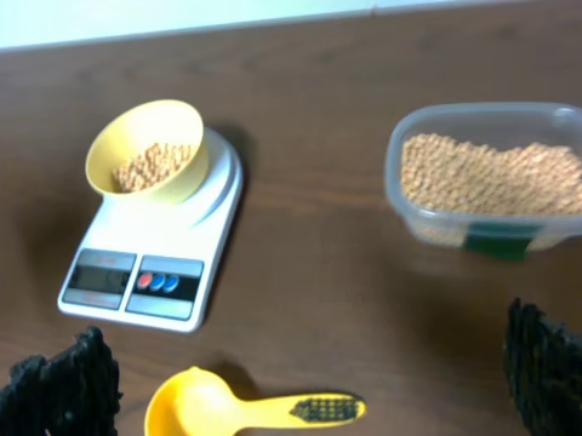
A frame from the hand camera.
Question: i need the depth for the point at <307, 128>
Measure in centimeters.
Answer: Approximately 45.8cm

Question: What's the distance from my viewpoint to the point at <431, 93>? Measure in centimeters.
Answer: Approximately 44.8cm

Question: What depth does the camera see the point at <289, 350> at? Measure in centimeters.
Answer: Approximately 32.2cm

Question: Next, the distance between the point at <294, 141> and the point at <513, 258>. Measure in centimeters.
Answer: Approximately 25.4cm

